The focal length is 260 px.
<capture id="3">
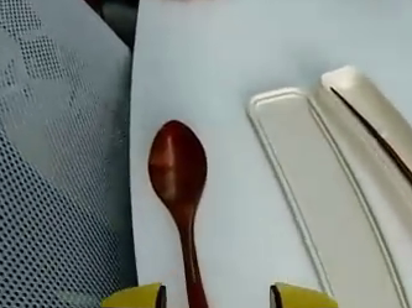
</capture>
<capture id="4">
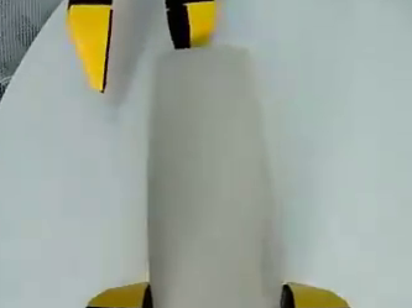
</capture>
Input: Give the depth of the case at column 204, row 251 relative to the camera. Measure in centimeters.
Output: 11cm
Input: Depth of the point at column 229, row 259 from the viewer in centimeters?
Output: 11cm
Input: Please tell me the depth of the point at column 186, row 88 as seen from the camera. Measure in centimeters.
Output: 16cm
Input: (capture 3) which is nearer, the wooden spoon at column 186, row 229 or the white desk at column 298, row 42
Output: the wooden spoon
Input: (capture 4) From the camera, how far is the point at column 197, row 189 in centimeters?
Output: 13cm
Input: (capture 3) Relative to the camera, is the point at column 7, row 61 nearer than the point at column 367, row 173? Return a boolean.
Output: true
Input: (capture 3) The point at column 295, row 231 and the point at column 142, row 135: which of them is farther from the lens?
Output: the point at column 142, row 135
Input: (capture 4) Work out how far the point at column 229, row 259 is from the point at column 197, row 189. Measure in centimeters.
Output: 4cm
